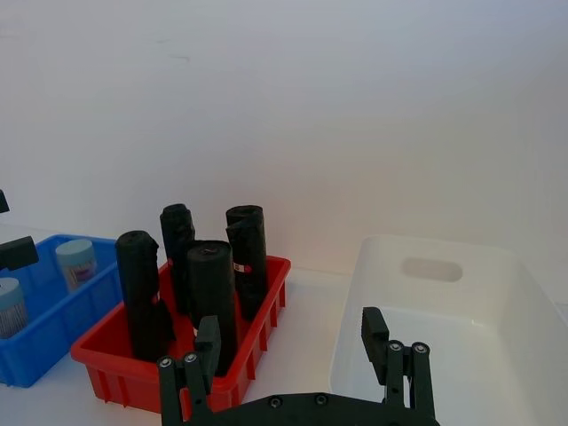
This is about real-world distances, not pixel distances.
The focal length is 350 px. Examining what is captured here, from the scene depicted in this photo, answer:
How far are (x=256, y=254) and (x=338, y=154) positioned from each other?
0.665 feet

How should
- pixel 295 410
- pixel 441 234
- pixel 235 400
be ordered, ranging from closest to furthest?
pixel 295 410
pixel 235 400
pixel 441 234

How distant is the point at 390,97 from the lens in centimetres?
48.2

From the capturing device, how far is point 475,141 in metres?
0.471

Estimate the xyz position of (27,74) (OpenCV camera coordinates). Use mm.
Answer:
(-466, -253, 633)

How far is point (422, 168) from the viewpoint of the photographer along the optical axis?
503mm

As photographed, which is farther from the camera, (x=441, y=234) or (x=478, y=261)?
(x=441, y=234)

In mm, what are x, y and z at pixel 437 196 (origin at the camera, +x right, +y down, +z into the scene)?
(227, -25, 512)

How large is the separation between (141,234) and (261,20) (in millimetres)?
343

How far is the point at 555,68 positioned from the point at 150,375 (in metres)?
0.564

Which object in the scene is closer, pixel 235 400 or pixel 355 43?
pixel 235 400

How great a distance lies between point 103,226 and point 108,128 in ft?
0.692

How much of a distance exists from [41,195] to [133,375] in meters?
0.585

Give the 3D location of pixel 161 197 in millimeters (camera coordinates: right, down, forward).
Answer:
(-225, -30, 651)

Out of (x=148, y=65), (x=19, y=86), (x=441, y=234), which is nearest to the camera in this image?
(x=441, y=234)

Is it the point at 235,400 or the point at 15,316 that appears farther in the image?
the point at 15,316

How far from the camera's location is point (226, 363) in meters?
0.381

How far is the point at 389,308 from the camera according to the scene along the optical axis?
502 mm

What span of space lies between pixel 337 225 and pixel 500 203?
23.5cm

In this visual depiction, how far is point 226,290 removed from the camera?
1.143ft

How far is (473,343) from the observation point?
43.4cm

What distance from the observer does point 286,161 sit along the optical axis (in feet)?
1.834

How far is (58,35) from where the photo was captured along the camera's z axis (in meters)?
0.589
